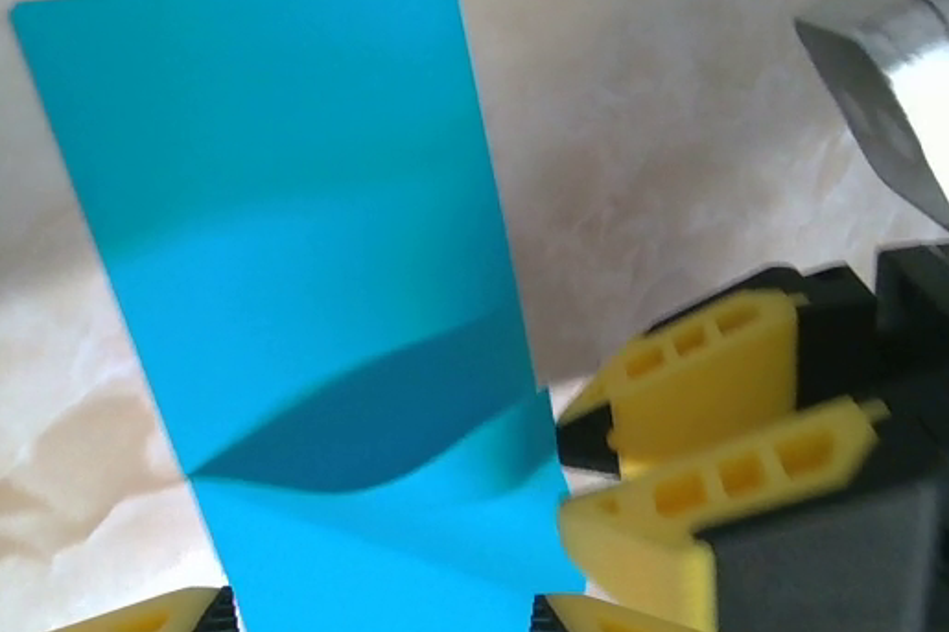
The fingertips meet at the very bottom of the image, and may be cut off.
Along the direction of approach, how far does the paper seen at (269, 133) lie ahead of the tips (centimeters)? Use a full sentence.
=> The paper lies ahead of the gripper tips, along the gripper axis, by 10.1 cm.
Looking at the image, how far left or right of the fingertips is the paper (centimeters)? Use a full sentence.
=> Compared with the fingertips, the paper sits off to the side by 2.6 cm left.
